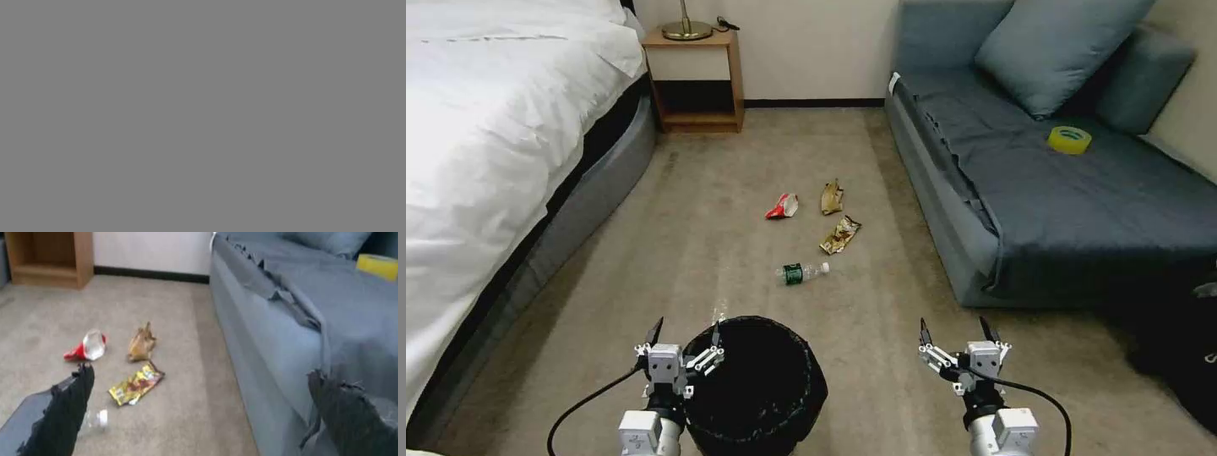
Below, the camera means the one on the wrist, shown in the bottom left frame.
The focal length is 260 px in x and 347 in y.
1. Please tell me how long the tan scrap at (141, 343) is. Measure in cm. Roughly is fine. Digits only.
16
2. Based on this photo, what's the distance between the gold-brown wrapper at (135, 384) and the red-and-white wrapper at (85, 345) in cm? Roughly is fine. Digits only.
24
3. Let's figure out how wide the tan scrap at (141, 343) is. Measure in cm. Roughly is fine. Digits only.
9
